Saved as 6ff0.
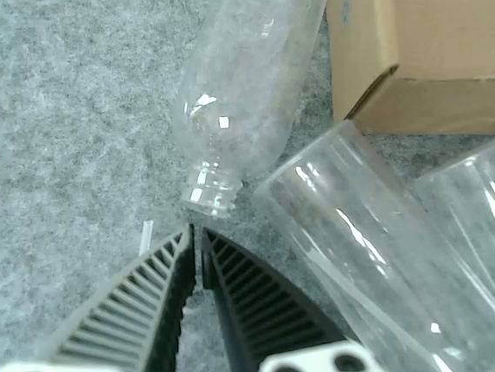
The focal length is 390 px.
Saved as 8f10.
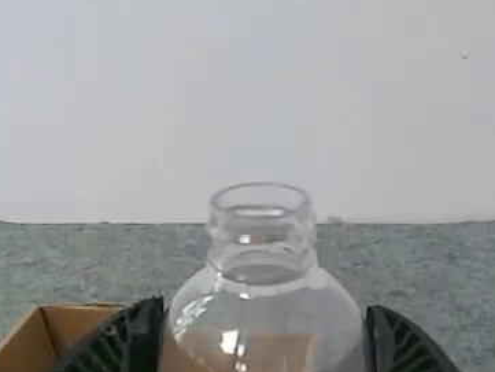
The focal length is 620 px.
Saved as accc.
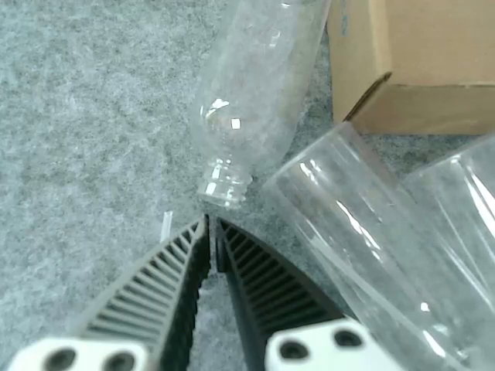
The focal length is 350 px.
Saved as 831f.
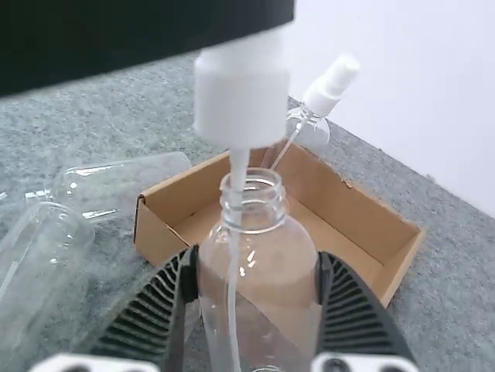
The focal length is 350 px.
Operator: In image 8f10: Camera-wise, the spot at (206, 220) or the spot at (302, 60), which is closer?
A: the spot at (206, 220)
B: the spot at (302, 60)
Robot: B
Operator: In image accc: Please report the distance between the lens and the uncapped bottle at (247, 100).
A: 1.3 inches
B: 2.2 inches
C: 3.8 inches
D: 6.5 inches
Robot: D
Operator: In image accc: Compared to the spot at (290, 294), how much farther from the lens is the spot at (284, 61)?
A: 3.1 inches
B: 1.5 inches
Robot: A
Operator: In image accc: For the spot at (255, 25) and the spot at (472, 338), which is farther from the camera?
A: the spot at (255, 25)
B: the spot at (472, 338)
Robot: A
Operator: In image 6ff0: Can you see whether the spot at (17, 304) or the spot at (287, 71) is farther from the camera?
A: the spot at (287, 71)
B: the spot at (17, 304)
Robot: A
